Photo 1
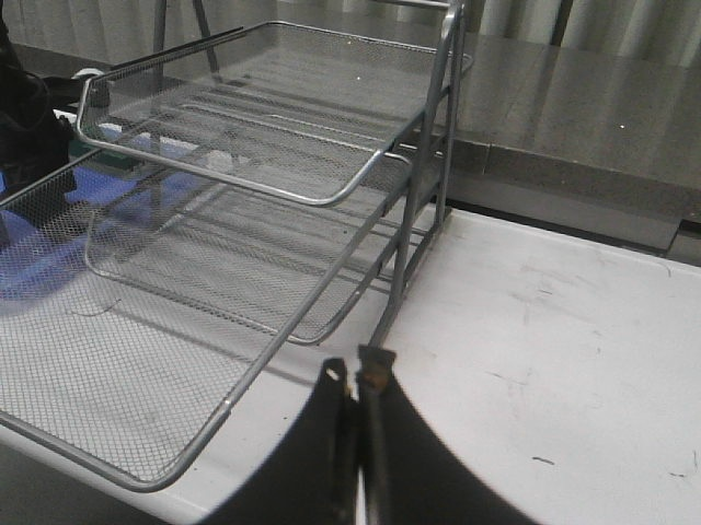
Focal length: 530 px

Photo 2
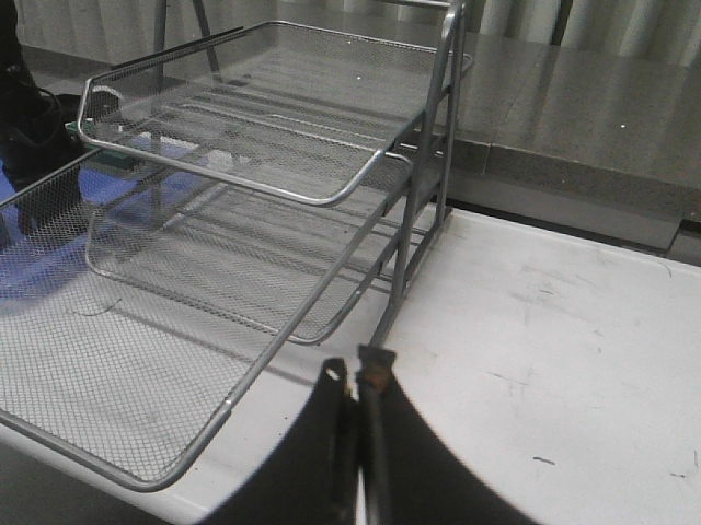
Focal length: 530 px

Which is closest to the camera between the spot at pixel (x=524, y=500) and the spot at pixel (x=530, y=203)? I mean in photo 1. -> spot at pixel (x=524, y=500)
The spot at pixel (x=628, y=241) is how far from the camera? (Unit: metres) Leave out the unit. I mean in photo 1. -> 0.603
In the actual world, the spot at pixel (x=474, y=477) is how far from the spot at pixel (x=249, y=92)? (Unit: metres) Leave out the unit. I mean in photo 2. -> 0.501
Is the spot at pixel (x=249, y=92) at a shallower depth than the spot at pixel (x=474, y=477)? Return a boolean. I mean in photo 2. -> False
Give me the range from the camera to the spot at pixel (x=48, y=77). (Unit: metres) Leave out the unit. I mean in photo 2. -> 0.854
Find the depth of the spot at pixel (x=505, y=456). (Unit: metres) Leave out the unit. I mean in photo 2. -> 0.381
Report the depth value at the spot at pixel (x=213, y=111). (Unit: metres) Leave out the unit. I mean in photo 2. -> 0.479
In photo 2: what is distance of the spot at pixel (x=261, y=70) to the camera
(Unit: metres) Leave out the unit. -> 0.571
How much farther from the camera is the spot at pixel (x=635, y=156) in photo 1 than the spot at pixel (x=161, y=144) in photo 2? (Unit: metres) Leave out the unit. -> 0.177
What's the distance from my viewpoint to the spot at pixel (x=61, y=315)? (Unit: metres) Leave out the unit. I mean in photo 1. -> 0.461
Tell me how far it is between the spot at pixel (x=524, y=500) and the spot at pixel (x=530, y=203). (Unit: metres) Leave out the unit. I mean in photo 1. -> 0.355
